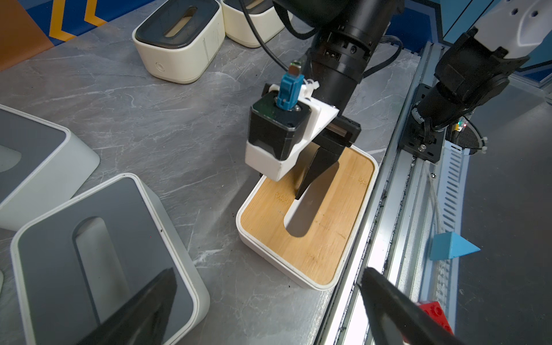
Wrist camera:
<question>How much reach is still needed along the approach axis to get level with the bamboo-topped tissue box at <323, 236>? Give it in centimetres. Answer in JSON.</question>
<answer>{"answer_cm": 9.6}</answer>
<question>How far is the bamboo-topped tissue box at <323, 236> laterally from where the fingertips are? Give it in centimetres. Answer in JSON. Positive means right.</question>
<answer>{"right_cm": 5.8}</answer>
